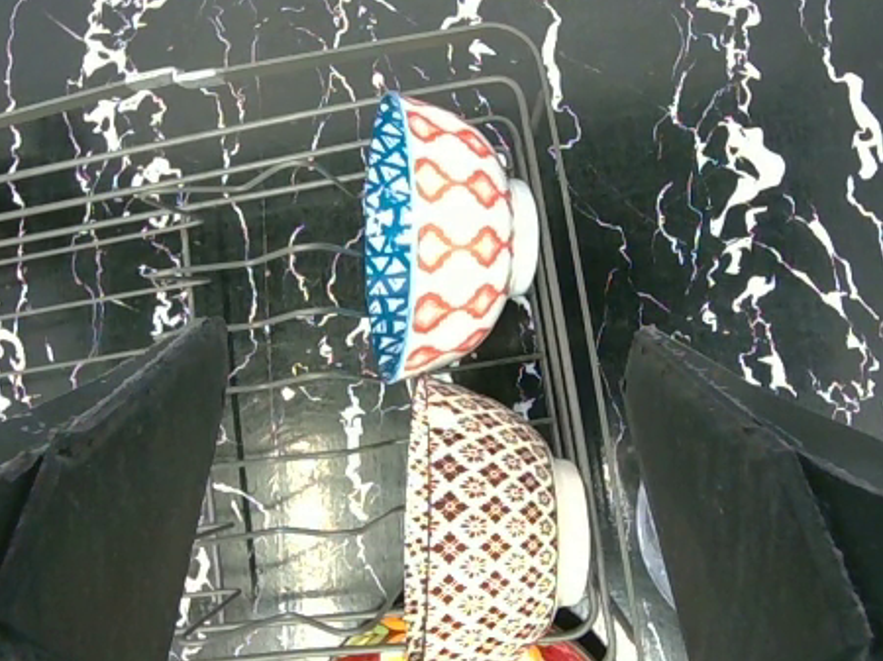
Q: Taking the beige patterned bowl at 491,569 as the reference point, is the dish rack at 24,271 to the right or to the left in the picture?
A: Left
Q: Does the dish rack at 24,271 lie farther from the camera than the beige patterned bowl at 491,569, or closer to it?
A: Farther
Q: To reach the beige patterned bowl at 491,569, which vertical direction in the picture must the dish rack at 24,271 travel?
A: Down
